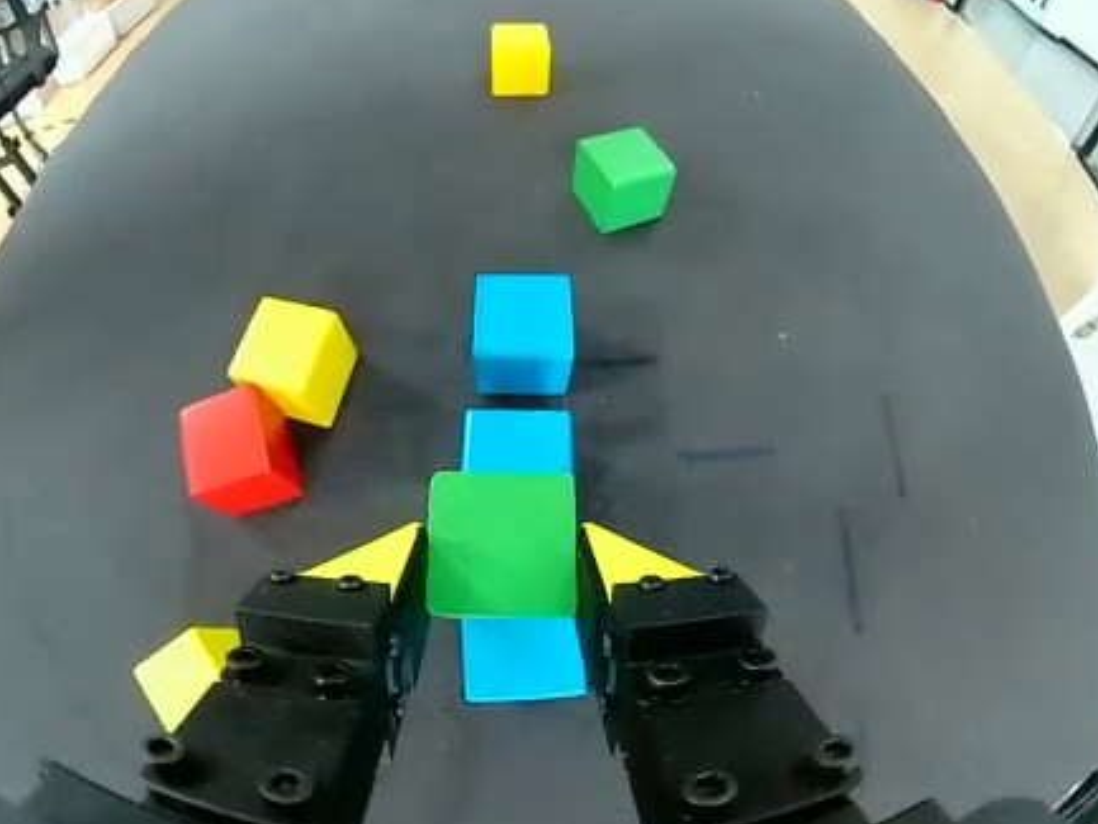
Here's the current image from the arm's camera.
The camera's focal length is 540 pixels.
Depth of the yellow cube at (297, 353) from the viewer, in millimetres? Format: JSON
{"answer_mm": 158}

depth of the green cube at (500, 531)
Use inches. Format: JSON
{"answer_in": 4.1}

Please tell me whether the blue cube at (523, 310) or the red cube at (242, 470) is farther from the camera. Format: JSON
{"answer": "blue cube"}

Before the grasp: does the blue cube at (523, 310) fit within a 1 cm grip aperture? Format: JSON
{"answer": false}

